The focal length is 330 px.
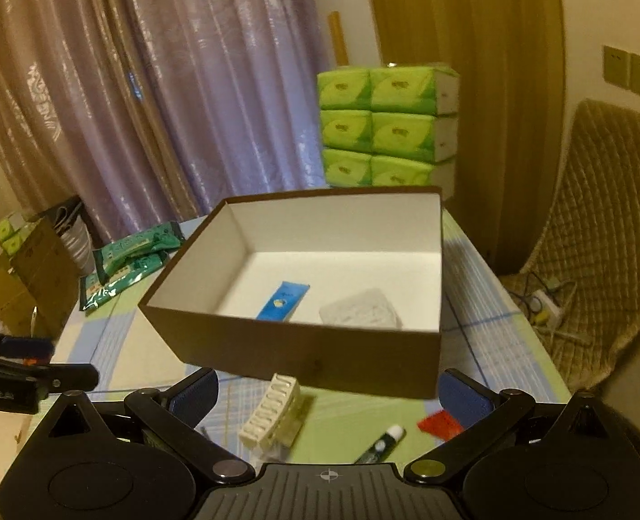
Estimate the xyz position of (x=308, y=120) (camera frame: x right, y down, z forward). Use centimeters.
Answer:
(-5.5, -61.4, 140.1)

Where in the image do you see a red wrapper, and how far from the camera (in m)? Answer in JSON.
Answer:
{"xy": [440, 425], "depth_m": 0.283}

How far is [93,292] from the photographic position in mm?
573

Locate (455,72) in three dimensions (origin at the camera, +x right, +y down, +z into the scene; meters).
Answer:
(0.225, -0.325, 0.479)

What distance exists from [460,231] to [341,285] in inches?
8.63

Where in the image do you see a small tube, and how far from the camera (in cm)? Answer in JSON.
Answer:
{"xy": [382, 443], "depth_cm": 27.8}

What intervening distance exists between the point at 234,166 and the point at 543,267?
4.415 feet

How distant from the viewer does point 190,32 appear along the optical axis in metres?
1.117

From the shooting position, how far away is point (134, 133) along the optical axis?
1.299 metres

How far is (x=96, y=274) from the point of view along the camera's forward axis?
61.4 cm

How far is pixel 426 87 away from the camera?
0.462 metres

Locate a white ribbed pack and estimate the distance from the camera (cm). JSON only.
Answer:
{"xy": [272, 411], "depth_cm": 30.2}

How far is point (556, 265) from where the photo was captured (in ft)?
2.447

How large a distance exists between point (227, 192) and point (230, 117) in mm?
387

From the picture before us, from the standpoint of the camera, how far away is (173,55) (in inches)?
45.76

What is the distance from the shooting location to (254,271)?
21.59 inches

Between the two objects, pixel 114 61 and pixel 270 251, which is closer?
pixel 270 251

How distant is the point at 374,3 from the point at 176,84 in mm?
1051

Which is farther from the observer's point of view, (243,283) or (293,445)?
(243,283)

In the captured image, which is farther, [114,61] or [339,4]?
[114,61]
